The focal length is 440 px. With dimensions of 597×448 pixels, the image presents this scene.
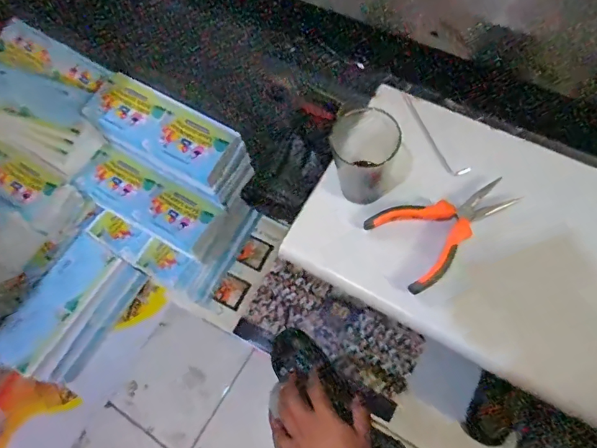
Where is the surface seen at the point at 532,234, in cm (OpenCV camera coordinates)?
(24.6, 1.1, 46.4)

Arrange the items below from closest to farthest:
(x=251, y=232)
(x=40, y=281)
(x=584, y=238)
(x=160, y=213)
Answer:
(x=584, y=238)
(x=160, y=213)
(x=40, y=281)
(x=251, y=232)

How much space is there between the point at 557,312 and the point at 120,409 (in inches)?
40.02

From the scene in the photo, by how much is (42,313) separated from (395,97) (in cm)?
95.0

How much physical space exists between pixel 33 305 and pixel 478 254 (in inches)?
39.24

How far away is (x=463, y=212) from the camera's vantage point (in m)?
0.464

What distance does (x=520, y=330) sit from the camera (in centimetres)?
44.9

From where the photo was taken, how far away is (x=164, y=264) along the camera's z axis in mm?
1005

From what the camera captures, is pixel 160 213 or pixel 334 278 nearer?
pixel 334 278

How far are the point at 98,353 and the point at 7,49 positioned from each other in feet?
2.480

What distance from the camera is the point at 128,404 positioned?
109.2 centimetres

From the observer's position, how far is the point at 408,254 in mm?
463

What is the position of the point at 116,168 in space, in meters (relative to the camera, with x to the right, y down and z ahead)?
(-0.404, -0.123, 0.980)

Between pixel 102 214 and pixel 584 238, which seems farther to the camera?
pixel 102 214

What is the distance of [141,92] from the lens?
90.7cm

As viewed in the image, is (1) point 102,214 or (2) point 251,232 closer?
(1) point 102,214

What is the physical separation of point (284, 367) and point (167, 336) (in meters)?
0.311

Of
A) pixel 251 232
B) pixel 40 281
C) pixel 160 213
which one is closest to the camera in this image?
pixel 160 213

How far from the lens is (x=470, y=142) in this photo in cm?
50.6

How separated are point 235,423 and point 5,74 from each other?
960 millimetres

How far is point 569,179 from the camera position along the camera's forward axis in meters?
0.479

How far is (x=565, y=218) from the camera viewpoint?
466 millimetres

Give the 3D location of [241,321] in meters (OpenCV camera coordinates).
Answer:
(-0.145, 0.250, 1.129)
